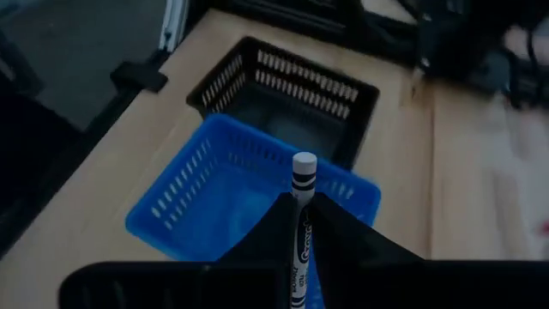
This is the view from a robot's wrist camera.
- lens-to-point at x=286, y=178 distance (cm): 25.4
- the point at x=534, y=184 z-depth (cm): 30.2
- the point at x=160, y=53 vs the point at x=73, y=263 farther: point at x=160, y=53
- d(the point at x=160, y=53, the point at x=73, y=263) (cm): 24.7
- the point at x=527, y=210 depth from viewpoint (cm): 28.4
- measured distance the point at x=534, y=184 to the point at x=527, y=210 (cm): 3.9
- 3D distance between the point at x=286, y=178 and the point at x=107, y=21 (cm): 32.4
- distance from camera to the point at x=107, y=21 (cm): 36.5
